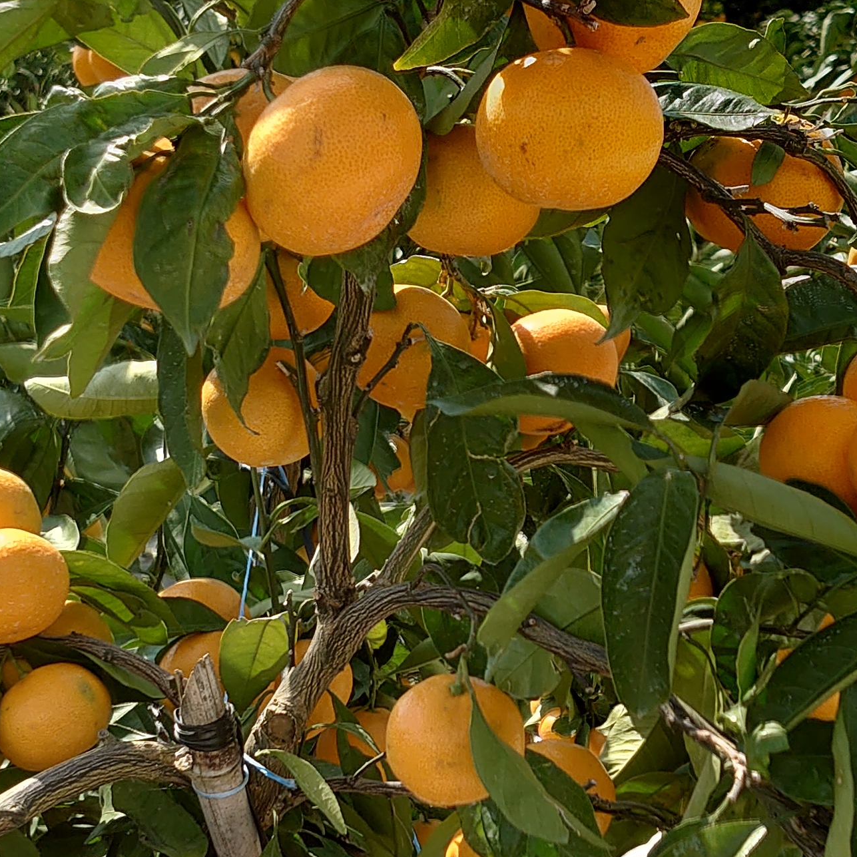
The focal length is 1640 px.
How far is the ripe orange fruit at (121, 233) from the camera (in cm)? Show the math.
Edge pixels: (114, 219), (251, 282)
Real span ~ 4.5 cm
Span in pixels = sqrt((251 - 114)**2 + (282 - 219)**2) = 151 px
Depth = focal length * real span / span in pixels = 1640 * 4.5 / 151 = 48.9 cm
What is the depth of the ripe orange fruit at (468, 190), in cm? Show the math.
Edge pixels: (467, 124), (467, 256)
Real span ~ 4.5 cm
Span in pixels = 256 - 124 = 132 px
Depth = focal length * real span / span in pixels = 1640 * 4.5 / 132 = 55.9 cm
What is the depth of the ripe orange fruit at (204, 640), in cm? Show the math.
Edge pixels: (184, 578), (184, 676)
Real span ~ 5.1 cm
Span in pixels = 676 - 578 = 98 px
Depth = focal length * real span / span in pixels = 1640 * 5.1 / 98 = 85.3 cm
